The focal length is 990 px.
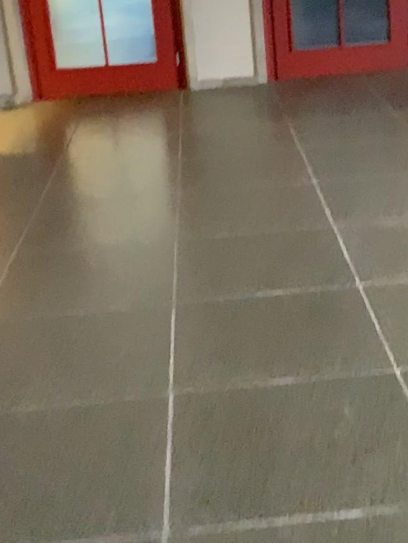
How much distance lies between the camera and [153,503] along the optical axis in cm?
251

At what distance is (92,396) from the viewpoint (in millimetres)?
3047

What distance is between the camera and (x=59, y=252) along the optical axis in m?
4.25

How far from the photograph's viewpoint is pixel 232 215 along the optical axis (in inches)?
177

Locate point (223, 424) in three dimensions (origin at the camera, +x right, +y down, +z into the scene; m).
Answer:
(0.06, 0.42, 2.83)

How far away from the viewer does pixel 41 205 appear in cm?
488

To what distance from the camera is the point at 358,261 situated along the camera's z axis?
3860 millimetres

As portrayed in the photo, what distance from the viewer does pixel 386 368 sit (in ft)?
9.99

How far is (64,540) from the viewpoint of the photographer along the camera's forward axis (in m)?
2.41

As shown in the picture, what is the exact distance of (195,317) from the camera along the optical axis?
11.5 ft
